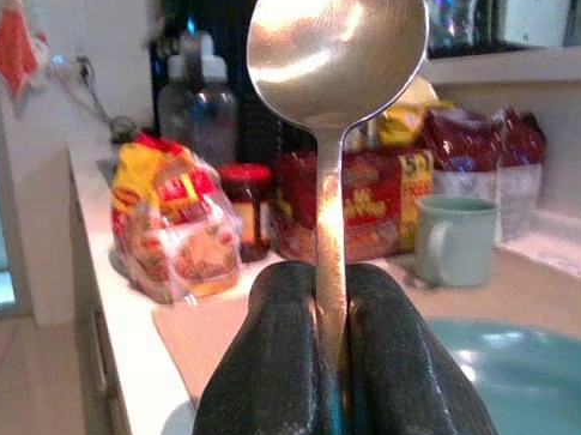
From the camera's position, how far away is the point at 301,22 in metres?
0.14

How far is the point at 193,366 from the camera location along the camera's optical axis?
0.34 metres

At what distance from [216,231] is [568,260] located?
39.4 cm

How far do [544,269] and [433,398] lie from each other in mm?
529

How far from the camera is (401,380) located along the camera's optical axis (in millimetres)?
62

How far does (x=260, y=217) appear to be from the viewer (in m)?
0.53

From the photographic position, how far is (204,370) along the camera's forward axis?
1.095 ft

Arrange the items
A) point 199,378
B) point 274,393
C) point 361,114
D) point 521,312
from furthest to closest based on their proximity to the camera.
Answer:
point 521,312 > point 199,378 > point 361,114 > point 274,393

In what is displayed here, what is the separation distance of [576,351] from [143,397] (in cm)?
27.0

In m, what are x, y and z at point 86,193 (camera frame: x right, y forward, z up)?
(-0.382, 0.912, 0.044)

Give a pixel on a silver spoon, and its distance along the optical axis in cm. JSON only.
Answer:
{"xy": [337, 34], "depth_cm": 13.4}

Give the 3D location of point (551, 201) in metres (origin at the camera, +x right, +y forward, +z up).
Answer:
(0.332, 0.623, 0.019)

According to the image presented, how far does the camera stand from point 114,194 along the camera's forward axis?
0.49m

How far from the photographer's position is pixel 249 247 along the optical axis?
52.9 cm

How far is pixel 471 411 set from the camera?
6.0cm

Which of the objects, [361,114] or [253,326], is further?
[361,114]

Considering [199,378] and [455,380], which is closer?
[455,380]

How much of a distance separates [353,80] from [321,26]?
0.02 metres
